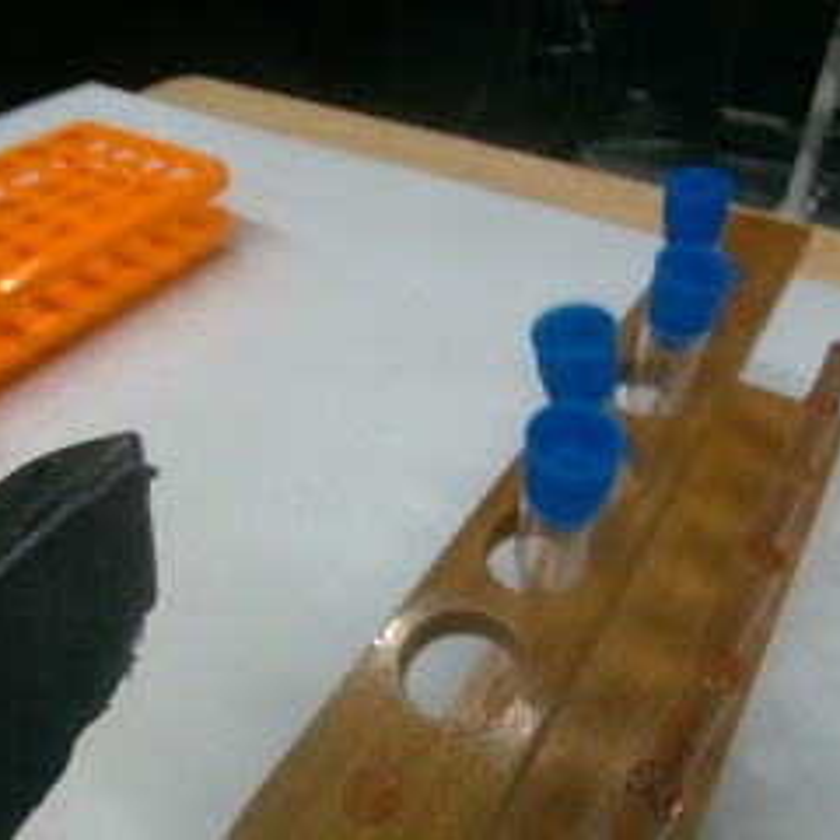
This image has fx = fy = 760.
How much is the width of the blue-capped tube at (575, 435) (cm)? ~1.3 centimetres
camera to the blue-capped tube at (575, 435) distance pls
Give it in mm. ~127 millimetres
